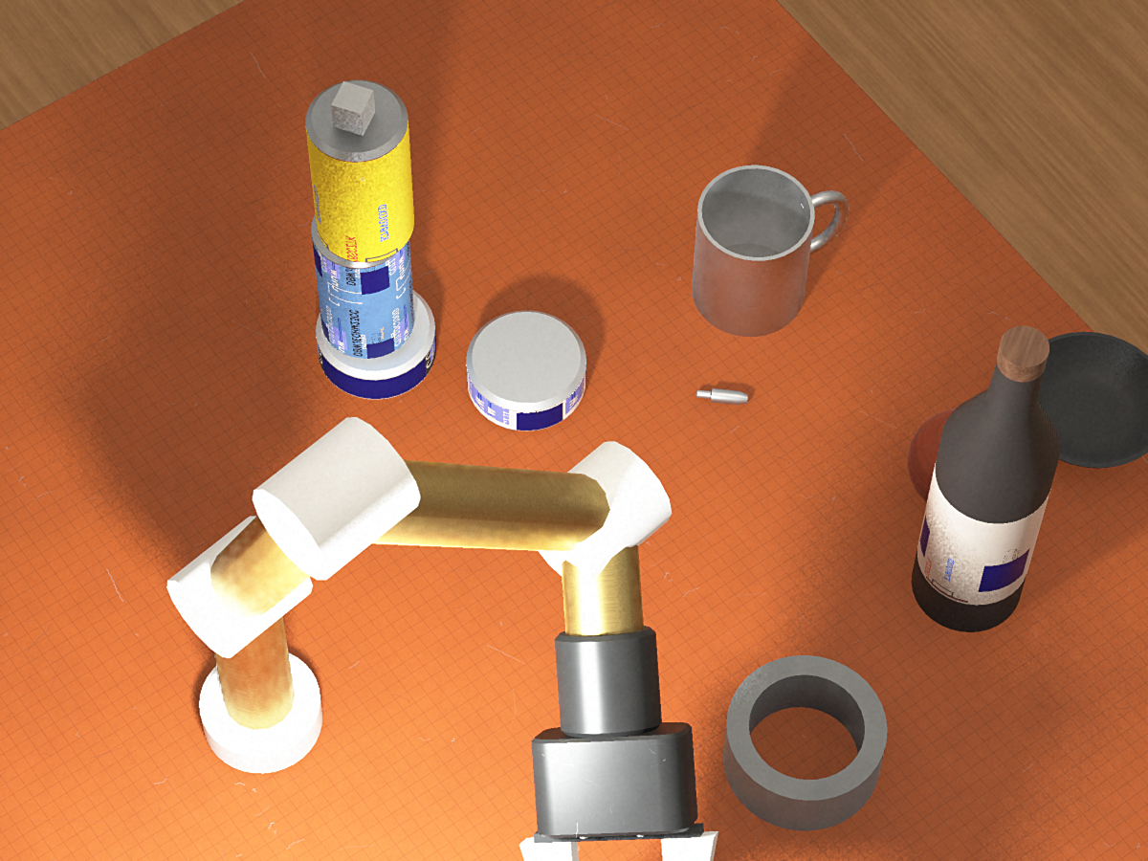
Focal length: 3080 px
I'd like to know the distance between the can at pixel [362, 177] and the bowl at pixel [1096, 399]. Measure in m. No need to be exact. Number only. 0.6
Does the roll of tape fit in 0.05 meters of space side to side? no
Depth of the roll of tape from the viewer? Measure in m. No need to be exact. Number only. 2.1
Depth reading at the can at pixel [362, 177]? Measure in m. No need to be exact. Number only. 2.0
